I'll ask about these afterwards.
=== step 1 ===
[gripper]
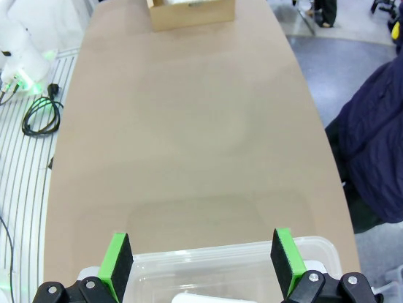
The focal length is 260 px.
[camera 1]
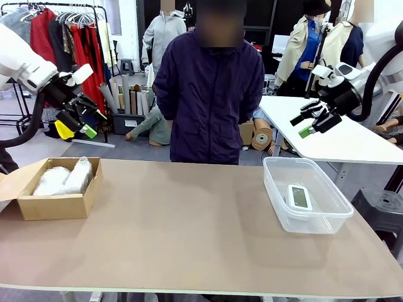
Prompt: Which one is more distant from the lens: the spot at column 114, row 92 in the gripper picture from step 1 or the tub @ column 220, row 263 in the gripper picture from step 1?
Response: the spot at column 114, row 92 in the gripper picture from step 1

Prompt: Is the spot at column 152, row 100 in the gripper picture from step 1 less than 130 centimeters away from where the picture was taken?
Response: yes

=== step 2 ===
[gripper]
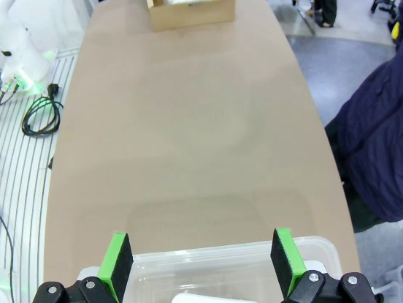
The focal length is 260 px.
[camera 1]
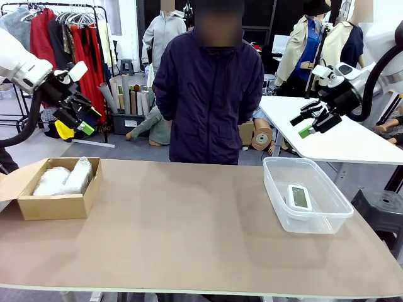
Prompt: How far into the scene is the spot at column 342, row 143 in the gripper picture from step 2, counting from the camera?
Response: 62.6 centimeters

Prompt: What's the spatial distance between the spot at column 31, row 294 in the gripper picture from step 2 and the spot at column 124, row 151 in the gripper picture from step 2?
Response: 44.3 centimeters

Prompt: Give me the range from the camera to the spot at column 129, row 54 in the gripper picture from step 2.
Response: 67.1 centimeters

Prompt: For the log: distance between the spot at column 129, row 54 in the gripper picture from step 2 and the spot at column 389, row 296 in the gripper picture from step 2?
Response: 165.1 centimeters

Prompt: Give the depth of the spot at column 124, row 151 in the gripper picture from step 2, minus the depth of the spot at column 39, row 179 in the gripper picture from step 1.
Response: -11.8 centimeters

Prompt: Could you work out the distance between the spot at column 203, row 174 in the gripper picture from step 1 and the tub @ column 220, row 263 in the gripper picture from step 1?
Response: 17.6 centimeters

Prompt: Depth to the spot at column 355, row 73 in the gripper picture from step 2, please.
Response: 188.8 centimeters

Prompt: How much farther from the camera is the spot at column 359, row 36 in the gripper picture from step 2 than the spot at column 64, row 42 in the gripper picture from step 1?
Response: 32.5 centimeters

